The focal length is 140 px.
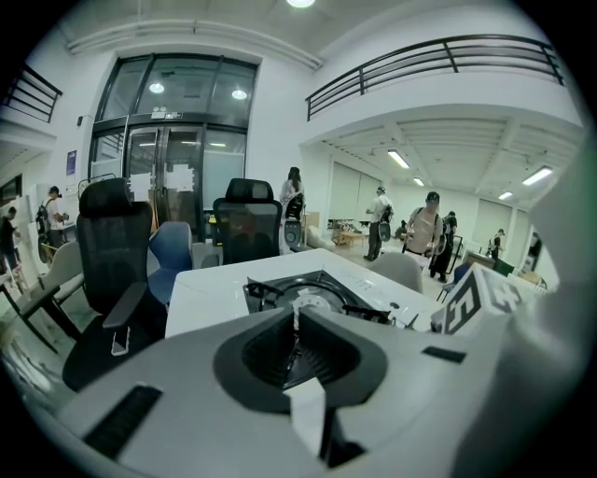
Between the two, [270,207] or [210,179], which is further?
[210,179]

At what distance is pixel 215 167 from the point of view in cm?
251.3

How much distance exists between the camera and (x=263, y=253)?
1.077 meters

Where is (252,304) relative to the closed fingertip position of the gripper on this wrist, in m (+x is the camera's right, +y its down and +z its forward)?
(-0.088, 0.065, 0.125)

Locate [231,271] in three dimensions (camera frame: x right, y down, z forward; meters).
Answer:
(-0.236, 0.116, 0.482)

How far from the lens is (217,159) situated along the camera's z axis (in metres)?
2.490

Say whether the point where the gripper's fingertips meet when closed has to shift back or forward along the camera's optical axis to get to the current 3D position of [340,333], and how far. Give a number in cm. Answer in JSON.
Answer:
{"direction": "back", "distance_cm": 4.3}

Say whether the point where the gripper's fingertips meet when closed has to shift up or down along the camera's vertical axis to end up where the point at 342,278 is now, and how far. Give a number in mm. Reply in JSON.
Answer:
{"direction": "down", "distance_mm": 46}

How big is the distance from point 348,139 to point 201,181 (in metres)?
3.471

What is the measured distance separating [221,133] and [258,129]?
2.633 feet

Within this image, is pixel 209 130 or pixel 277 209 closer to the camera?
pixel 277 209

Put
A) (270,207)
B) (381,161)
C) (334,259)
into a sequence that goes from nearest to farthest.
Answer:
(334,259), (270,207), (381,161)

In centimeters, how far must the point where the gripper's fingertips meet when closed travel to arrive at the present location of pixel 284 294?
15.9

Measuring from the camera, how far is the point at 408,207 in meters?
4.502

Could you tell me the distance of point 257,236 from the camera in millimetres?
1046

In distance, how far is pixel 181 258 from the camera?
91.4 centimetres

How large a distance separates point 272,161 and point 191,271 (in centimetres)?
305.5

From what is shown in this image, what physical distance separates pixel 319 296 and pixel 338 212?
447.9cm

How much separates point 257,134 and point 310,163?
1460 millimetres

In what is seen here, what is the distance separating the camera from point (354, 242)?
174.58 inches

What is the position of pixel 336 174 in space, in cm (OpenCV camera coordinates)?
(120.9, -199.2, 397.1)

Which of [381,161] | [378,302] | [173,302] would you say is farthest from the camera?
[381,161]

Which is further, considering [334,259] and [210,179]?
[210,179]

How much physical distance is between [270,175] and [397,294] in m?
3.134

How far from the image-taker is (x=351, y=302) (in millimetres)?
252

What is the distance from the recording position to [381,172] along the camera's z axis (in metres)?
5.014

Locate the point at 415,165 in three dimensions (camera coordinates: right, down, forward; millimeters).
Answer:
(3667, -2277, 3272)
